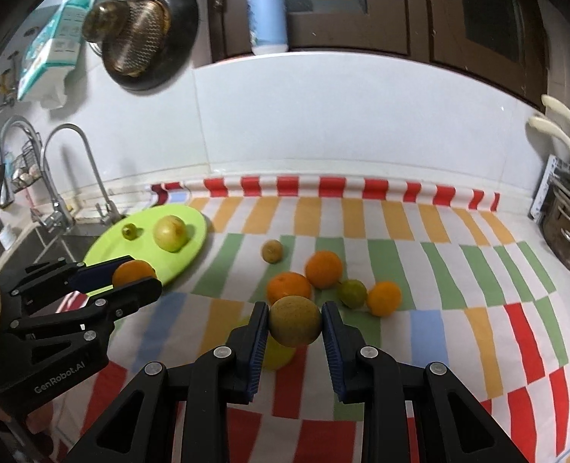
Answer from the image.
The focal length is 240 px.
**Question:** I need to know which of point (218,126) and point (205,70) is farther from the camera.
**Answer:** Point (218,126).

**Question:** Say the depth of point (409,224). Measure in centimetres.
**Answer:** 32.1 centimetres.

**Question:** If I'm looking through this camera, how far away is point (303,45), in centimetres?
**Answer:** 31.8 centimetres.

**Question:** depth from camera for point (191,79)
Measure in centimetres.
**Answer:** 31.9 centimetres.

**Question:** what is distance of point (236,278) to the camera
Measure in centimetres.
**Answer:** 26.3 centimetres.

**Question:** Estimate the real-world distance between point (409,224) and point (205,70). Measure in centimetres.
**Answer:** 41.4 centimetres.

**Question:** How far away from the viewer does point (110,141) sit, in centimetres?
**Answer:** 40.4 centimetres.

